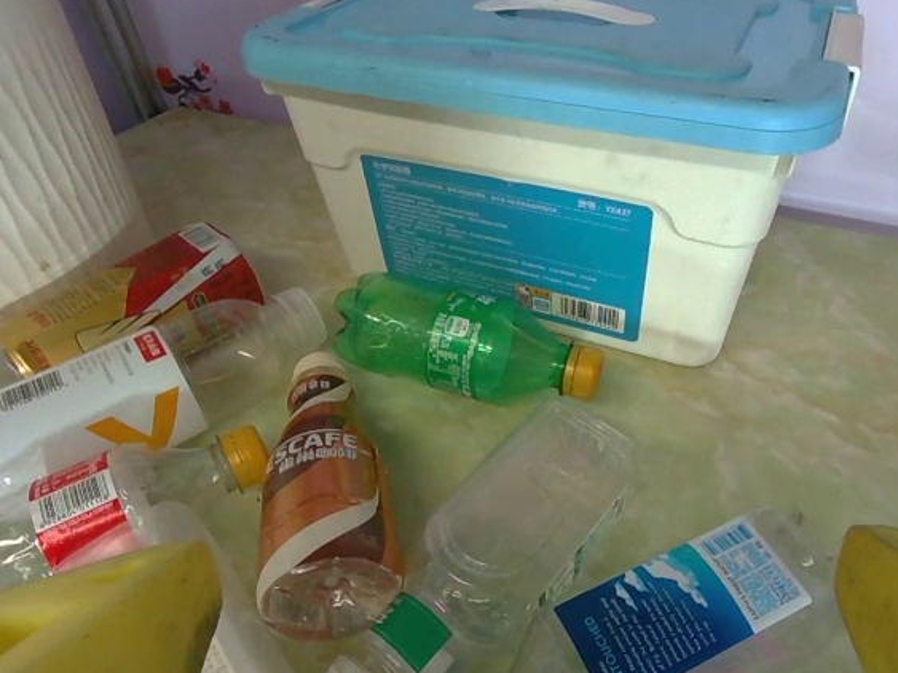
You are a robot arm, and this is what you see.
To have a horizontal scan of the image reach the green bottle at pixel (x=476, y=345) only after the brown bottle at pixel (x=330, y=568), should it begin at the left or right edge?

left

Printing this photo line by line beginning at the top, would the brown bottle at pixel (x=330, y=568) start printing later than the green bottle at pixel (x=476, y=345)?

yes

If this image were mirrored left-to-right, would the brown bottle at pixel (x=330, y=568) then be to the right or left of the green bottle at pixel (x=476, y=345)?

right

